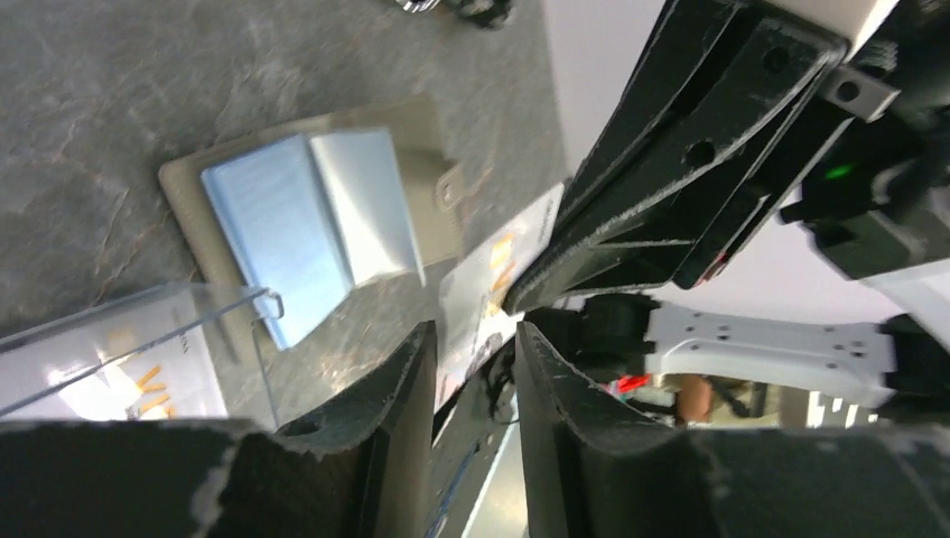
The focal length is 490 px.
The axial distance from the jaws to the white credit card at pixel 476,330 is 0.9 cm.
